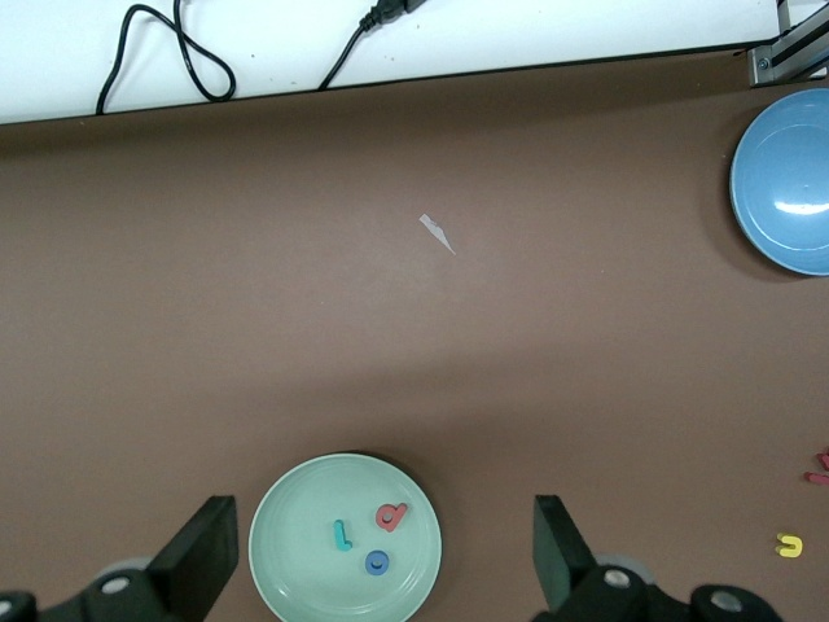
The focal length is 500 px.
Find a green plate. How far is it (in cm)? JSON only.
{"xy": [315, 530], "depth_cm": 53.1}
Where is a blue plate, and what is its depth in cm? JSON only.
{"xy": [781, 161], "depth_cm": 54.9}
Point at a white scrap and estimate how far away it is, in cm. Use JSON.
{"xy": [428, 220], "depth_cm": 54.1}
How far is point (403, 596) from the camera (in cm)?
52.5
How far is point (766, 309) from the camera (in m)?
0.553
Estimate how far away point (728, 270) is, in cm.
55.1
